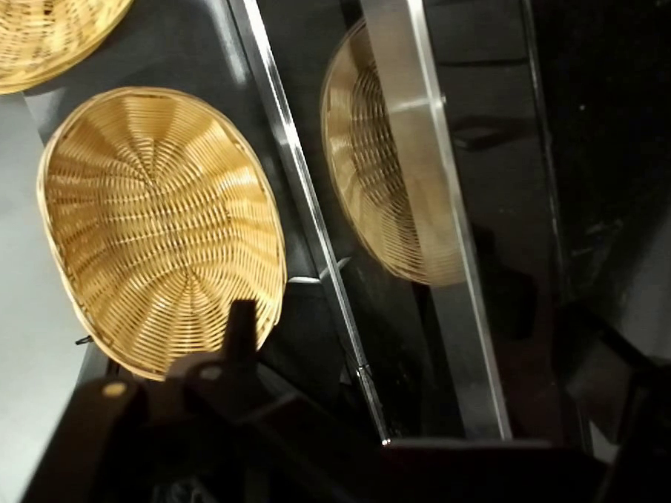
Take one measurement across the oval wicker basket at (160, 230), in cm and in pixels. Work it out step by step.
Real size ≈ 16.1 cm
Opposite edges: (55, 262), (270, 189)
Size in pixels = √((270 − 55)² + (262 − 189)²) = 227 px
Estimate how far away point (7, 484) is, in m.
1.509
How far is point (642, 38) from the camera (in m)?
0.146
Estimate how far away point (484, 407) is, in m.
0.181
